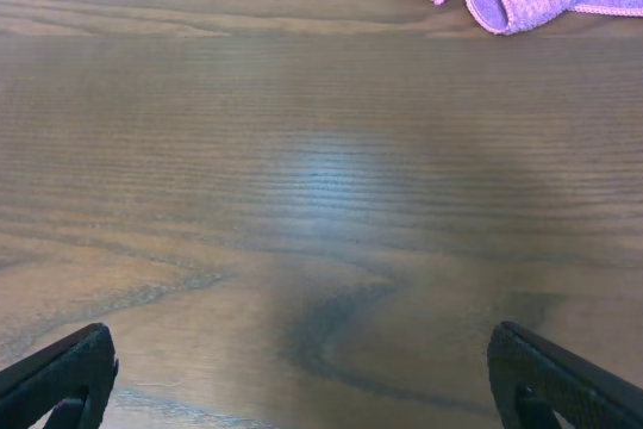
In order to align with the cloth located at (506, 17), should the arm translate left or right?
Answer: right
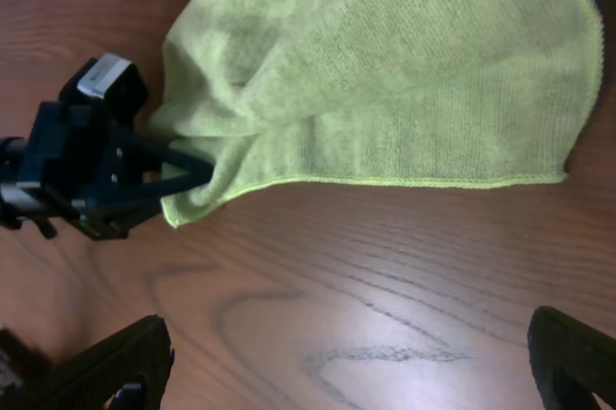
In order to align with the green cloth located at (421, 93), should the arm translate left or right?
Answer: right
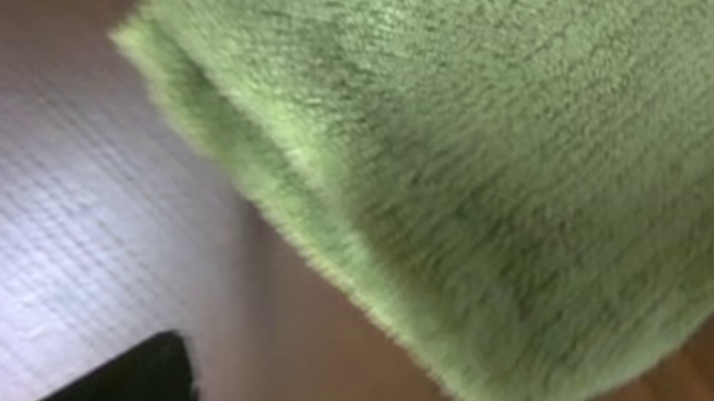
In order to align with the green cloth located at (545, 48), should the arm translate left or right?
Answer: right
